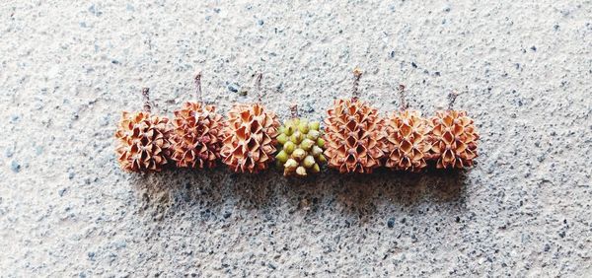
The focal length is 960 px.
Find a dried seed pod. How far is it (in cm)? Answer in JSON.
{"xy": [353, 135], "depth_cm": 26.2}
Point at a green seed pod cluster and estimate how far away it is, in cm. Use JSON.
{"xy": [300, 147], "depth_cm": 26.6}
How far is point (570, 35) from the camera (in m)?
0.292
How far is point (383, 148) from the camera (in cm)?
26.7
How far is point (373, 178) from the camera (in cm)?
27.8
